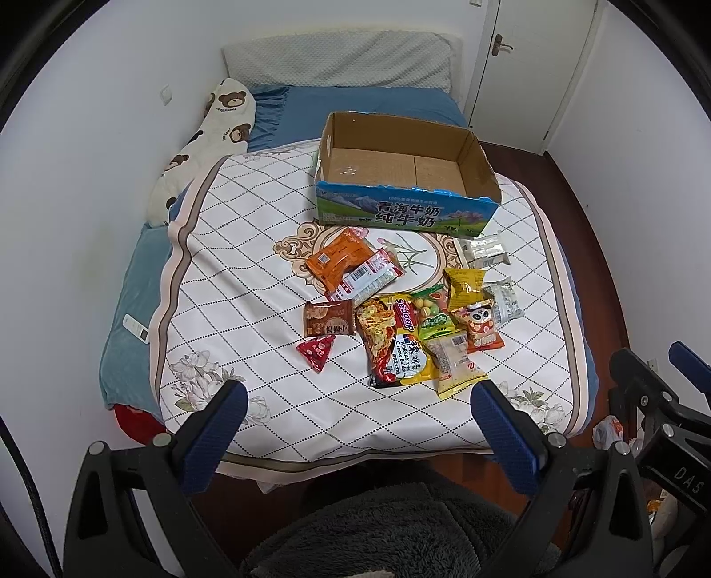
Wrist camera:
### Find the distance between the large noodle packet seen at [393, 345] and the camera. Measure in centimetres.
roughly 44.4 centimetres

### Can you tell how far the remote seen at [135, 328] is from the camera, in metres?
roughly 0.667 metres

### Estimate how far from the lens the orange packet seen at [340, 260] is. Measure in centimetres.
roughly 47.4 centimetres

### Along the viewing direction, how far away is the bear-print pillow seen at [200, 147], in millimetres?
roughly 984 millimetres

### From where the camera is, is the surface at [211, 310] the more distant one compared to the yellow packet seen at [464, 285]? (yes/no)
no

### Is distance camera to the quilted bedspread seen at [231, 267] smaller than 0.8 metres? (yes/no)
yes

